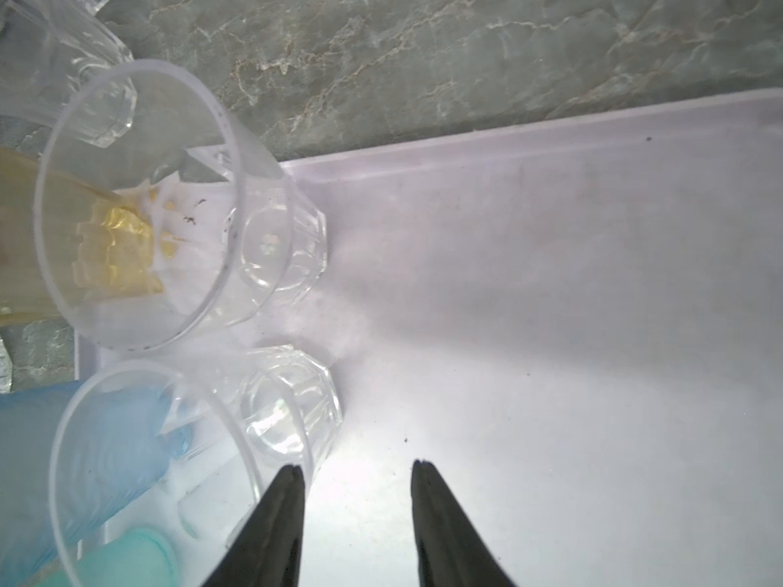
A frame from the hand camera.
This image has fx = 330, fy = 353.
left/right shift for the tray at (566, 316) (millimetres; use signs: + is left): -95
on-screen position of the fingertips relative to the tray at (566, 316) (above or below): below
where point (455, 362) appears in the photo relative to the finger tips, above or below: above
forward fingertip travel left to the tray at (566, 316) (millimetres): 63
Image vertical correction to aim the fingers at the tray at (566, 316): up
